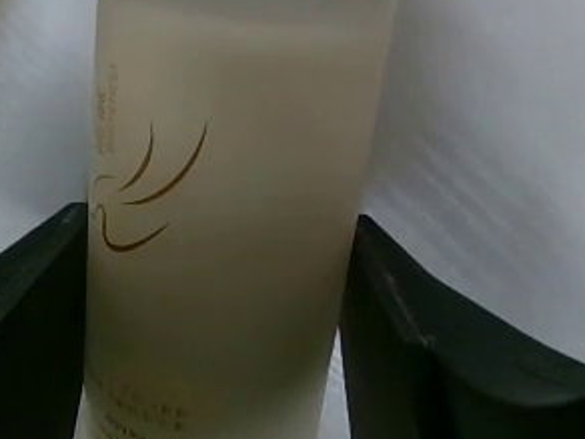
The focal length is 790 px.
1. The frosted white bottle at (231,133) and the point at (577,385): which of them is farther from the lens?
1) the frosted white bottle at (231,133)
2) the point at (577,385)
1
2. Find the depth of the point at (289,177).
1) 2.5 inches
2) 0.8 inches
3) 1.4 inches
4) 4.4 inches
4
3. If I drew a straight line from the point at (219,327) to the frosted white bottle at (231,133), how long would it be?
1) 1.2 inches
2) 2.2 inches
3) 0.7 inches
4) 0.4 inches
1
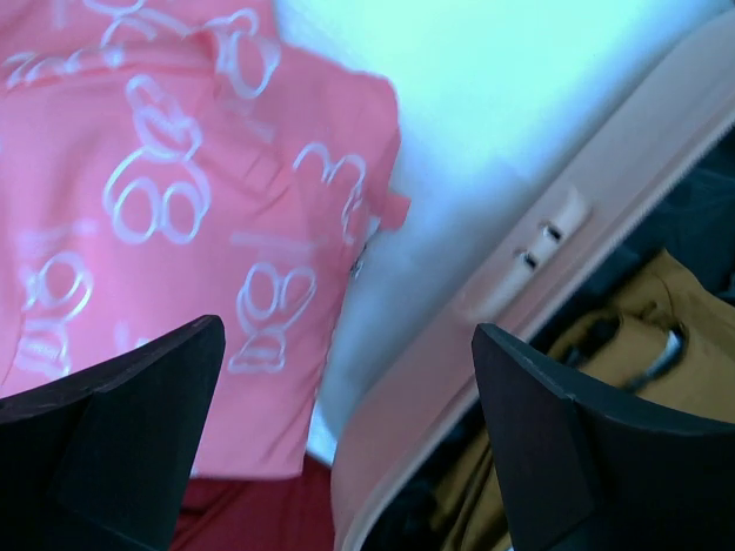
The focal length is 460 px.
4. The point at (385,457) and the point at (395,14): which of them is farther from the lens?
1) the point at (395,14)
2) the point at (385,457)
1
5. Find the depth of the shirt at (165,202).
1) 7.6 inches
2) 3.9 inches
1
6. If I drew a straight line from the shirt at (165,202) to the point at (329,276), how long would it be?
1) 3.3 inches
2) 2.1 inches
1
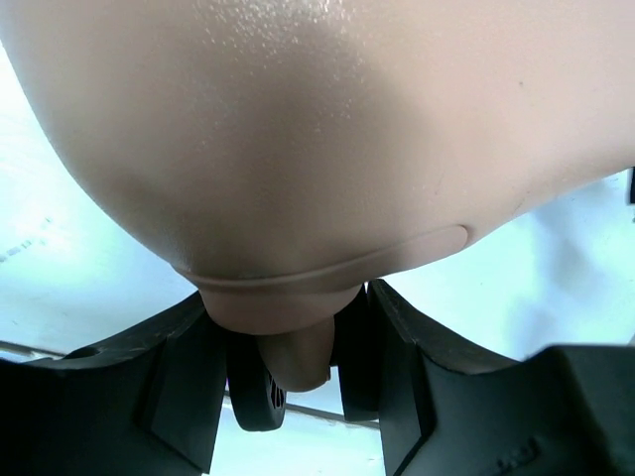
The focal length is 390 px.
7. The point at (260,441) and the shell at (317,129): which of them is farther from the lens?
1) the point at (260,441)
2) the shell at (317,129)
1
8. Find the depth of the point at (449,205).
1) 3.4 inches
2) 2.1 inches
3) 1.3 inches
1
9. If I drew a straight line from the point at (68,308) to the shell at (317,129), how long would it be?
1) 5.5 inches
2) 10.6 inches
2
